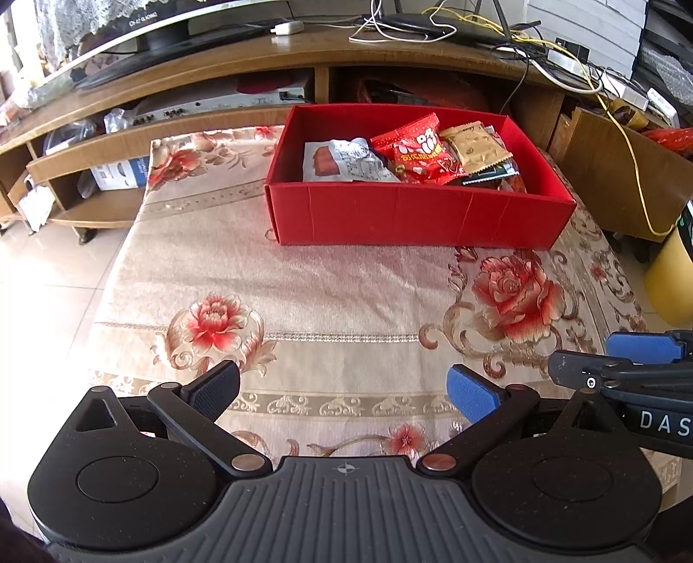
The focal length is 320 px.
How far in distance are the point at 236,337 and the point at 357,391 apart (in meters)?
0.10

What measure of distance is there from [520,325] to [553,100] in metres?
0.47

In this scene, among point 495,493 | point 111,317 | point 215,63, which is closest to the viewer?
point 495,493

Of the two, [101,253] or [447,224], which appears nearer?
[447,224]

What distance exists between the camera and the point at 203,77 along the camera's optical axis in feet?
1.09

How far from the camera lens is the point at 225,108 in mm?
420

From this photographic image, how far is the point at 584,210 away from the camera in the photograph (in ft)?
1.09

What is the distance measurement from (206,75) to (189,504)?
0.46 meters

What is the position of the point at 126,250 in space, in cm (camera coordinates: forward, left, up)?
(29.1, 23.9, 4.6)

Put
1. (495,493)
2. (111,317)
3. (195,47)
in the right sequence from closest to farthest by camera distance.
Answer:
(495,493), (111,317), (195,47)

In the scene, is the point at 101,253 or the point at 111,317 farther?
the point at 101,253

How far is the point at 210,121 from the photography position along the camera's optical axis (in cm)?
39.4

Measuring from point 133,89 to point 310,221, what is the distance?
0.37m

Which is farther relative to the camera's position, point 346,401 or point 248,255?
point 248,255

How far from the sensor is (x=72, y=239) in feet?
2.29

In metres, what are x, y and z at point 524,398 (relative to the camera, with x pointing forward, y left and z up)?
(0.086, -0.055, -0.033)

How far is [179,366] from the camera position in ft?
0.72

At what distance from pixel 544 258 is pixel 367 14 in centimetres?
60.0

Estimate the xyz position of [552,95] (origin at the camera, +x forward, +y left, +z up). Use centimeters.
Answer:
(41.3, -37.0, 35.4)

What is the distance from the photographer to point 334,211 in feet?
0.86

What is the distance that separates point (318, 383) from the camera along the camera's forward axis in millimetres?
219

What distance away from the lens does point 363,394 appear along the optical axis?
21.5 cm

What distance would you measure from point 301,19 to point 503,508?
88.4 cm
